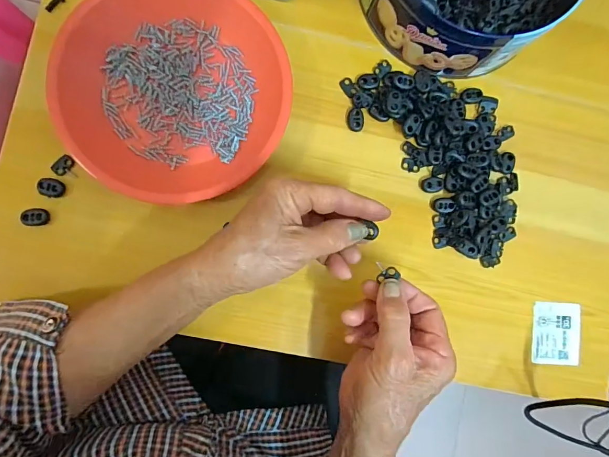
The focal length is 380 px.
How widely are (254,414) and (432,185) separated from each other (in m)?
0.293

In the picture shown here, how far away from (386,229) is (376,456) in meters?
0.184

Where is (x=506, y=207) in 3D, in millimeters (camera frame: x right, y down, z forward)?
(196, -20, 366)

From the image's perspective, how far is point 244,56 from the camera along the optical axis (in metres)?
0.343

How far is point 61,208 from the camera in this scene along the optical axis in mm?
327

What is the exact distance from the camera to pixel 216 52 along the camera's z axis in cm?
34.1

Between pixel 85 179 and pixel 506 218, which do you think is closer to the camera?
pixel 85 179

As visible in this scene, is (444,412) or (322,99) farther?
(444,412)

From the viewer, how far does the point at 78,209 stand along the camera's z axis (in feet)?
1.081

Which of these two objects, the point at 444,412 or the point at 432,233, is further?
the point at 444,412

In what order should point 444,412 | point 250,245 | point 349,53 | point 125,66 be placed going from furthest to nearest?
point 444,412 → point 349,53 → point 125,66 → point 250,245

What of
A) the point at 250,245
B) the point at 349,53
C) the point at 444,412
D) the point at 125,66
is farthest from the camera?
the point at 444,412

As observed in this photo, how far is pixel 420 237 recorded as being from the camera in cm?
36.0

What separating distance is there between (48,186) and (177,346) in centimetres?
19.5

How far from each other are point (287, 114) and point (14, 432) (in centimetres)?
30.5

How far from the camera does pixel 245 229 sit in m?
0.251

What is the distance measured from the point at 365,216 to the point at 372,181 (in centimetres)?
8.2

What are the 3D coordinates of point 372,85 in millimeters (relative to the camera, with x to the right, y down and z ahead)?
(64, -135, 354)

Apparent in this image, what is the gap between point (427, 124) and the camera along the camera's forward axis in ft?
1.147

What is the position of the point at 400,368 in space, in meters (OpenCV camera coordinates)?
(0.066, 0.097, 0.262)

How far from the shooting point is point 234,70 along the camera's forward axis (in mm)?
342

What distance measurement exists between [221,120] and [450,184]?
22.3cm

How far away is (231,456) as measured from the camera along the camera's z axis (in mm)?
323
